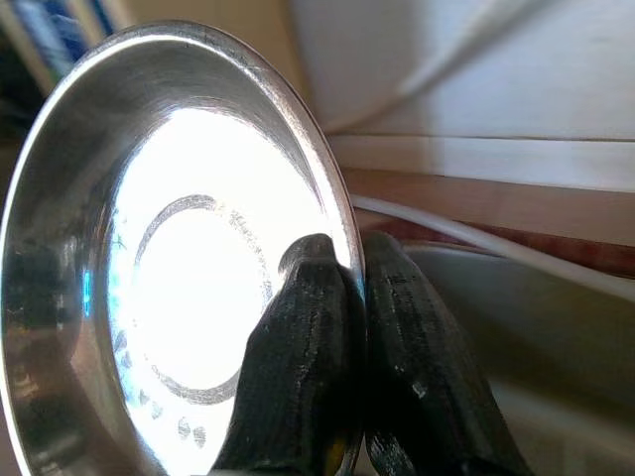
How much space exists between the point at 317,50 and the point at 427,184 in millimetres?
153

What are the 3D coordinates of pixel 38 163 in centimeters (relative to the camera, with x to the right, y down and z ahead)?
(-11.1, -2.7, 15.5)

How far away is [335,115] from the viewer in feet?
1.210

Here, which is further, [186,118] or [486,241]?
[486,241]

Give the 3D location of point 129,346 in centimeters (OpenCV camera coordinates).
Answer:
(-8.1, 5.0, 16.9)

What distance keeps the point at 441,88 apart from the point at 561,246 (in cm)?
14.5

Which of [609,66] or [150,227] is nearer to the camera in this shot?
[150,227]

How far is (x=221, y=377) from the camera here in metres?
0.135

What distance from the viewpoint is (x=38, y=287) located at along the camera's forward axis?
17.0 centimetres

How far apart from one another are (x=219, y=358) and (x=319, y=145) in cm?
9.0

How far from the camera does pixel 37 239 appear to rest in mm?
166

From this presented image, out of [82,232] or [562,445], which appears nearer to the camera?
[82,232]

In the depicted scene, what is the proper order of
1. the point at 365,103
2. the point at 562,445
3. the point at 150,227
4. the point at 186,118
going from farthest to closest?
the point at 365,103 > the point at 562,445 > the point at 150,227 > the point at 186,118

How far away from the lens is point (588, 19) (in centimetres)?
23.3

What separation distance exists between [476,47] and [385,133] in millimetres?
103

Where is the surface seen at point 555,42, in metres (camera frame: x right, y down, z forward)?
(0.153, -0.120, 0.248)

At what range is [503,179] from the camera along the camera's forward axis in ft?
1.031

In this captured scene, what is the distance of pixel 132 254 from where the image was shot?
0.559 feet

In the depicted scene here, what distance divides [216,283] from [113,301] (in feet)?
0.225

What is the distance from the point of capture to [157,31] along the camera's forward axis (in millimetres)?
104

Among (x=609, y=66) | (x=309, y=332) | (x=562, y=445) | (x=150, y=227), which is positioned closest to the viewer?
(x=309, y=332)

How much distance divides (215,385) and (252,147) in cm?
8.3

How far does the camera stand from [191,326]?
147 millimetres
